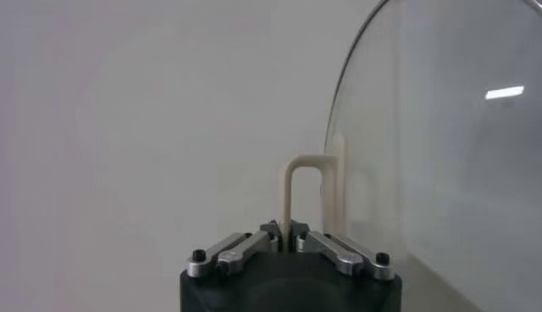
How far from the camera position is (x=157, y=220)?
590 millimetres

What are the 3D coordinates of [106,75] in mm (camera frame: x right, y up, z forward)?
(-350, 173, 583)

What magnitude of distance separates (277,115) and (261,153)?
8.6cm

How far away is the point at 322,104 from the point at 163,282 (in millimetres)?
507

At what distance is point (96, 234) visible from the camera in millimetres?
594

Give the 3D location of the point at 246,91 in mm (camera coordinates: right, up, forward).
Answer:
(-55, 136, 579)

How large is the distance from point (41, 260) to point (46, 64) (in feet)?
1.381

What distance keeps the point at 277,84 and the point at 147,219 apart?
39.4 cm

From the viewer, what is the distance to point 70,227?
1.951 ft

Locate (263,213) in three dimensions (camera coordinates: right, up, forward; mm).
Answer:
(-18, -118, 587)

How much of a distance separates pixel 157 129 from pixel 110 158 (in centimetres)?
12.0

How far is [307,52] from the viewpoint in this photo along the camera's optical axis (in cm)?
57.4

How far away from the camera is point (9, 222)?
0.597m

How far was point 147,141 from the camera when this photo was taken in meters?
0.585

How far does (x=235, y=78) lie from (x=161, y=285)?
467mm

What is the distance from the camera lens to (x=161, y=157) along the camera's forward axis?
586 millimetres

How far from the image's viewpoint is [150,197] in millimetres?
589

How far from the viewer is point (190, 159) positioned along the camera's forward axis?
23.04 inches
